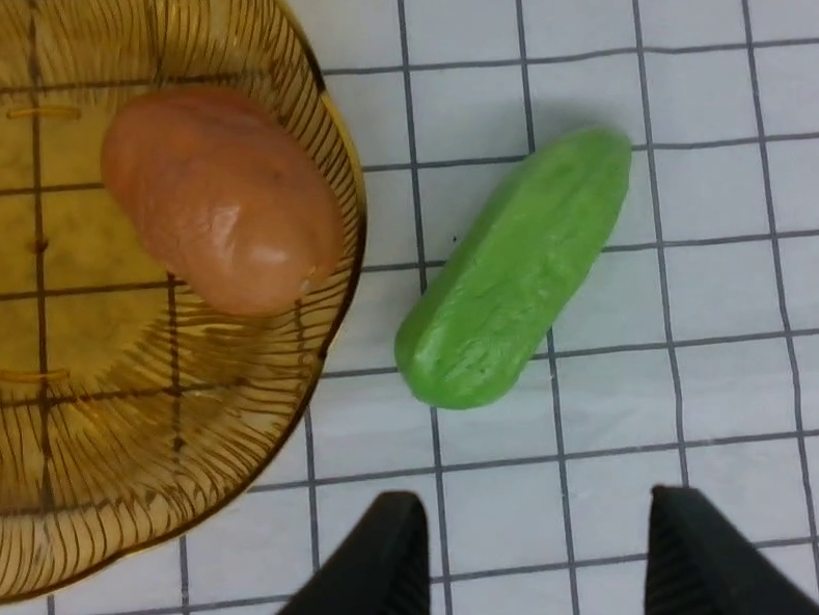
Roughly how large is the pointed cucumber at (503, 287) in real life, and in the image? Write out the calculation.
True span ≈ 12.3 cm
Endpoints: (424, 401), (614, 131)
Span in pixels = √((614 − 424)² + (401 − 131)²) = 330 px
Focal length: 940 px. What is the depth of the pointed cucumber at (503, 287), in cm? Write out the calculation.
Depth = focal length × true span ÷ span in pixels = 940 × 12.3 ÷ 330 = 35.0 cm
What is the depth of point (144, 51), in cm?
36.5
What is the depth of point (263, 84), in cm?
35.9
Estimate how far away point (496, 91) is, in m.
0.38
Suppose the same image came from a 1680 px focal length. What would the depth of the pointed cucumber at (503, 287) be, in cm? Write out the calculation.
Depth = focal length × true span ÷ span in pixels = 1680 × 12.3 ÷ 330 = 62.6 cm
